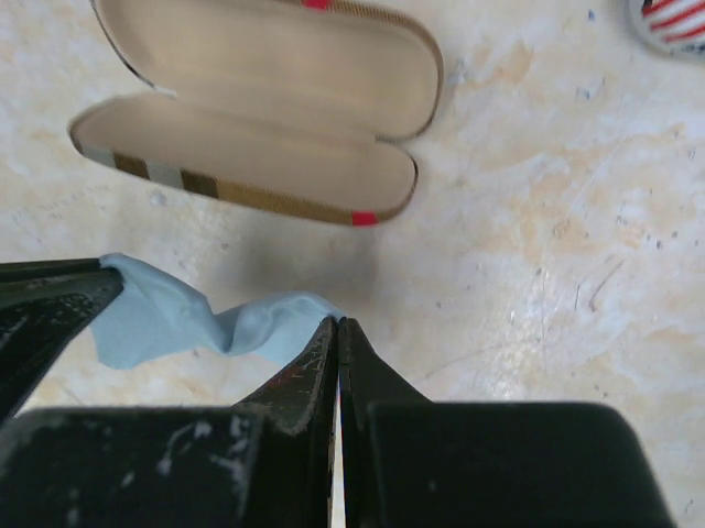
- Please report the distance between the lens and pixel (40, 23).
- 24.2 cm
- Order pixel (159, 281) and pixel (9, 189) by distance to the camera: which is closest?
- pixel (159, 281)
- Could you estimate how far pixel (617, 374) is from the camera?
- 20.7 cm
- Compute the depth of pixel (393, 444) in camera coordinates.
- 3.3 cm
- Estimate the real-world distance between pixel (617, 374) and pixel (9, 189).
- 35.2 cm
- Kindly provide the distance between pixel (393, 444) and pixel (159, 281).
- 15.3 cm
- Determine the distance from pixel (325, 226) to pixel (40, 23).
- 20.1 cm
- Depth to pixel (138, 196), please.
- 24.2 cm
